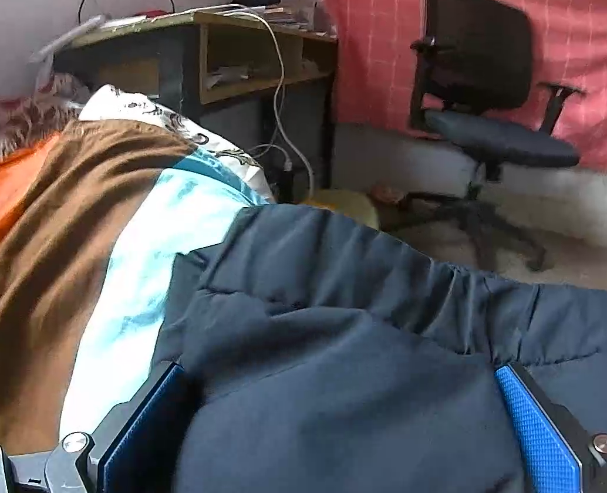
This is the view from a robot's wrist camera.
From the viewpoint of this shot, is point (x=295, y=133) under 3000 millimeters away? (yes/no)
yes

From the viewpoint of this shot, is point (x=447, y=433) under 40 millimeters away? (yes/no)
no

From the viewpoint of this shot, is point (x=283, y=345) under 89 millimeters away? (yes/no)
no

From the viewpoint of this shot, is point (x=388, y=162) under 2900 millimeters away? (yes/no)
yes

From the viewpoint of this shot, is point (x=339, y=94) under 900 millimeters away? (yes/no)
no

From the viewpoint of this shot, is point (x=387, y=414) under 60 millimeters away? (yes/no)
no

